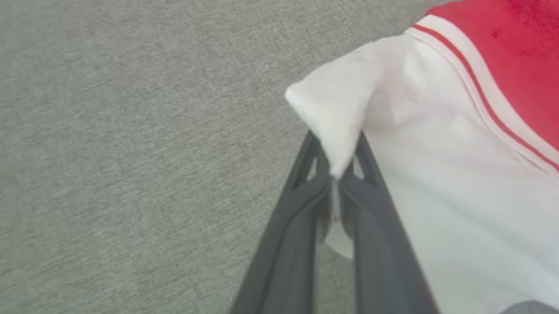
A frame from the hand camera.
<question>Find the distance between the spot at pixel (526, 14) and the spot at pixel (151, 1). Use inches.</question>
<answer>7.9 inches</answer>
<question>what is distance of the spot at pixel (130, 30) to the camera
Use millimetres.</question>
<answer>208 millimetres</answer>
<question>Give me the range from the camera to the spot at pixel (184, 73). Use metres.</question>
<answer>0.192 metres</answer>
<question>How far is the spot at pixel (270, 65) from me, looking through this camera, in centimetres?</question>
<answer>18.4 centimetres</answer>
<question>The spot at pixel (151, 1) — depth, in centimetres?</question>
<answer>21.2 centimetres</answer>
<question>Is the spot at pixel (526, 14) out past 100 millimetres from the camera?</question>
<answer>yes</answer>
